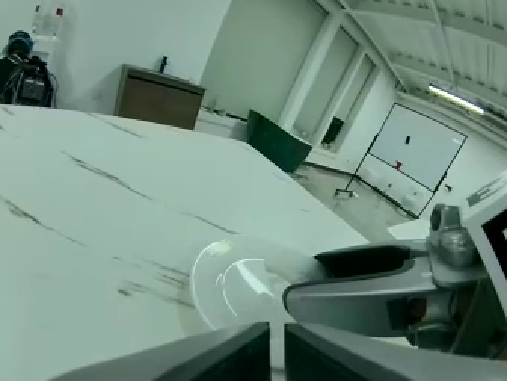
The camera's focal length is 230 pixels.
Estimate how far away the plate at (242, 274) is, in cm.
21.0
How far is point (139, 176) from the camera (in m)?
0.29
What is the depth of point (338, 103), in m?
4.00
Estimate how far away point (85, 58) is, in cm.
158.0
